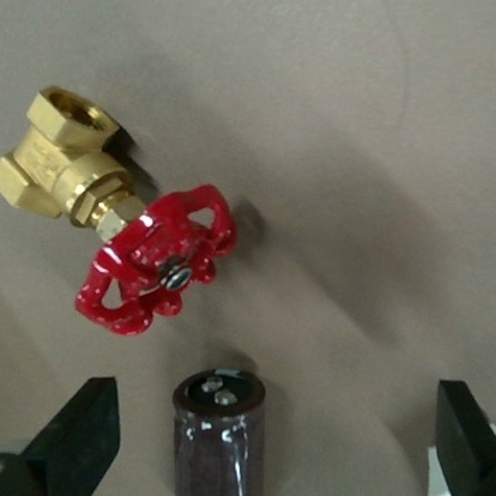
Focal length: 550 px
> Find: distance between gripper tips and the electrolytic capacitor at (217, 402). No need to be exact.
Something like 0.02 m.
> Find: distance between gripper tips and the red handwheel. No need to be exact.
Something like 0.06 m.
